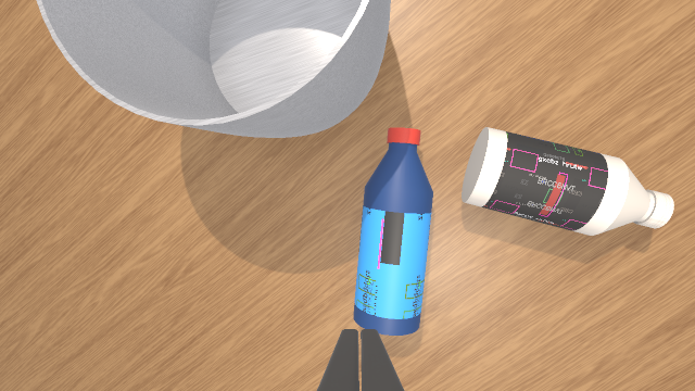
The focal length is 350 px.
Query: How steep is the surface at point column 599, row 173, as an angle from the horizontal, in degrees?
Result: 26°
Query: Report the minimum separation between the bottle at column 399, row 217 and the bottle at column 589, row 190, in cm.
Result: 2.7 centimetres
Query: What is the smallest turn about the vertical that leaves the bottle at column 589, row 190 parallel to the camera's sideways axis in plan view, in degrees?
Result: 15°
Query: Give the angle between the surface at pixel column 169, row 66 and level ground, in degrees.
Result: 86°
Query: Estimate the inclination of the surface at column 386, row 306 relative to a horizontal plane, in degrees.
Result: 2°
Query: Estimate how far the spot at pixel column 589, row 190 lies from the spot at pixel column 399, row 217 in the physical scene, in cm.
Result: 14.6 centimetres
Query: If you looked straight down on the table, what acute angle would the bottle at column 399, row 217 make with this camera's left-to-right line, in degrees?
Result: 85°
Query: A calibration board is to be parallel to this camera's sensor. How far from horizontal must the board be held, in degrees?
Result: 10°
